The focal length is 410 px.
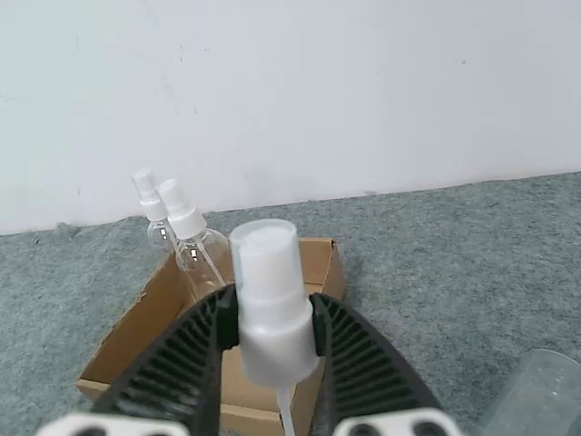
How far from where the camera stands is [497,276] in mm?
411

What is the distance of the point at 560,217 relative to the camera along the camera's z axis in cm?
46.0

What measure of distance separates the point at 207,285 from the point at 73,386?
184 mm

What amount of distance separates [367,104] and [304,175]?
0.14 m

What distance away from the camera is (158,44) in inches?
19.80

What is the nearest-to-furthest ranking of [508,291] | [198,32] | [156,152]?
[508,291]
[198,32]
[156,152]

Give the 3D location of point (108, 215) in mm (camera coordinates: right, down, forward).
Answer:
(-325, -5, 702)

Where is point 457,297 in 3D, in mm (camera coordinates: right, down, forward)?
(155, 77, 400)

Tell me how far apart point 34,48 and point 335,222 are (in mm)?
446

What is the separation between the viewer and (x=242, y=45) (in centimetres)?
49.3

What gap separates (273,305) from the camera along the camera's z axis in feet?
0.39

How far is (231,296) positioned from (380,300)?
1.048 ft

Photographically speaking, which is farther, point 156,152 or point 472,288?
point 156,152

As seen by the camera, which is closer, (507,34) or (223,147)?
(507,34)

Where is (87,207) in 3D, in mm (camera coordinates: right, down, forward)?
(-357, -19, 695)

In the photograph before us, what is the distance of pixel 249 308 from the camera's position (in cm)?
12.1

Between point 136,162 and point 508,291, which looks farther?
point 136,162

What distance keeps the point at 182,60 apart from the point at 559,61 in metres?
0.44

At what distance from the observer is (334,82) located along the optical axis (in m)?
0.51

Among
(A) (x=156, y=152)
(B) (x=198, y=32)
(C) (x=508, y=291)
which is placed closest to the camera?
(C) (x=508, y=291)

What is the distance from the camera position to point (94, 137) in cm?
60.3

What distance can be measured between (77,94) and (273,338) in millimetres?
566

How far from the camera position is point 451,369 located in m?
0.34
